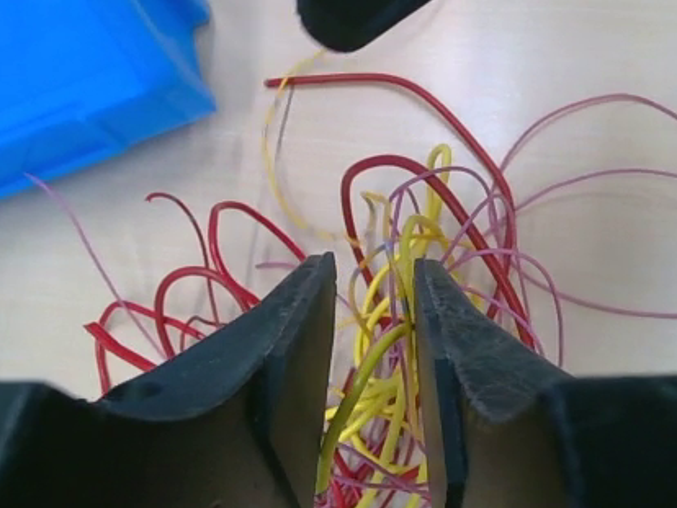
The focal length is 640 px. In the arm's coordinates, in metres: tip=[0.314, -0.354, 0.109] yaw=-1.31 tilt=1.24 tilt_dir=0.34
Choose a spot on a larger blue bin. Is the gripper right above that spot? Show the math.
Larger blue bin: pixel (38, 10)
Going straight down, the gripper lands at: (437, 324)
Error right in the picture ≈ -0.191 m
Error up in the picture ≈ 0.157 m
Picture right, in the arm's axes = (cos(yaw), sin(yaw)) = (cos(-1.31), sin(-1.31)) = (0.258, -0.966)
Picture up, in the arm's axes = (-sin(yaw), cos(yaw)) = (0.966, 0.258)
Move = error right × picture right + error up × picture up = -0.191 × (0.258, -0.966) + 0.157 × (0.966, 0.258) = (0.102, 0.225) m
Goal = tip + move = (0.314, -0.354) + (0.102, 0.225) = (0.416, -0.129) m
Distance to move = √(0.102² + 0.225²) = 0.247 m
Lined up (within 0.02 m)? 0.247 ≥ 0.02, so no
